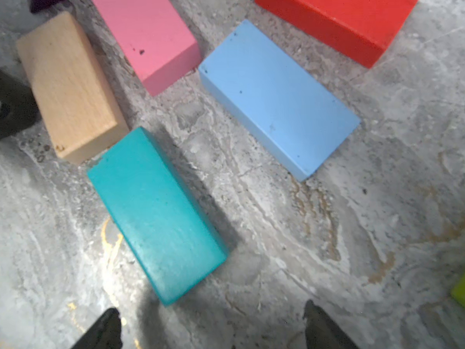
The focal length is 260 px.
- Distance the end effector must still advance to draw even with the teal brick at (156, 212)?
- 0.018 metres.
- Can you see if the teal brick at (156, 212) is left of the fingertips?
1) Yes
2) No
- 1
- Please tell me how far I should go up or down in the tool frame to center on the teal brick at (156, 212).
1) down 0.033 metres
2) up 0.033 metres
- 2
